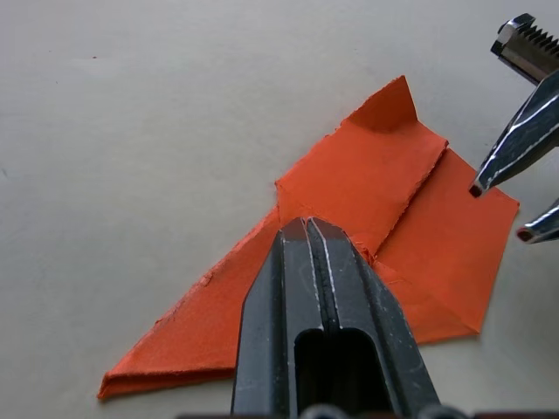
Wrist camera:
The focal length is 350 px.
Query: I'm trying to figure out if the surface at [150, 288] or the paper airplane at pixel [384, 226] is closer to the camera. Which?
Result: The surface at [150, 288] is in front.
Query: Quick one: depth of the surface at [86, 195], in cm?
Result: 10.9 cm, roughly.
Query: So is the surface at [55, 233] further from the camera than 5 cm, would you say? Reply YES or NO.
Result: YES
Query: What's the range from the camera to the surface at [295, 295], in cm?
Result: Close to 6.2 cm.
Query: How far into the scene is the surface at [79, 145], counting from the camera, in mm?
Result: The surface at [79, 145] sits about 120 mm away.
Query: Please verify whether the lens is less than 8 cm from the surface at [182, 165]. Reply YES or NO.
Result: NO
